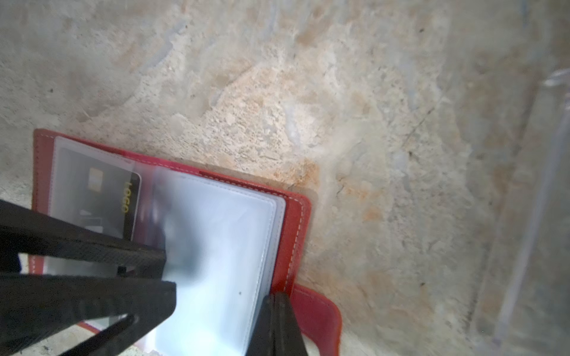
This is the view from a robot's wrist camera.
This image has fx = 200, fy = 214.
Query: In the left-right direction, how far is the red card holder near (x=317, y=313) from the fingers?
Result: right 2.3 centimetres
